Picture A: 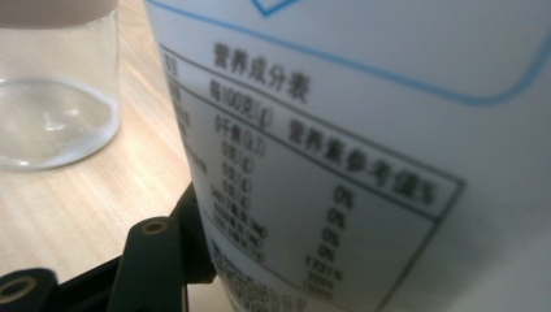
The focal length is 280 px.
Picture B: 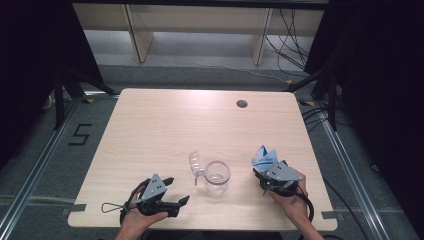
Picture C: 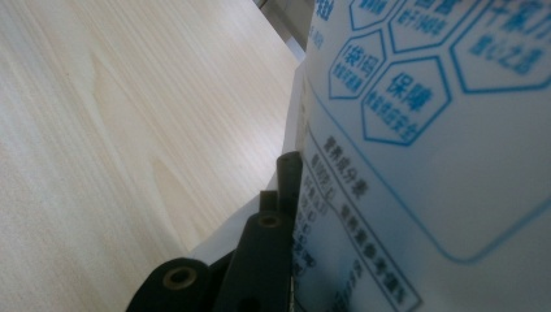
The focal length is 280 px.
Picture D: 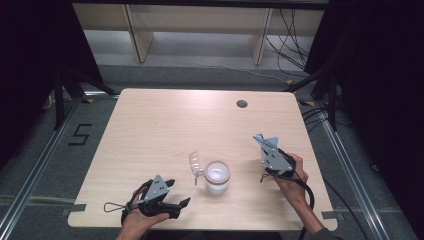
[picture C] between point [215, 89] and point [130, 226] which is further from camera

point [215, 89]

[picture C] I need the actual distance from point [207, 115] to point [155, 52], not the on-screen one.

0.068 meters

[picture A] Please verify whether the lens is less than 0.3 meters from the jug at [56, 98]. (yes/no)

yes

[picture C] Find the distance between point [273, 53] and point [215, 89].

0.176 meters

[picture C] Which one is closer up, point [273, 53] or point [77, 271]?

point [77, 271]

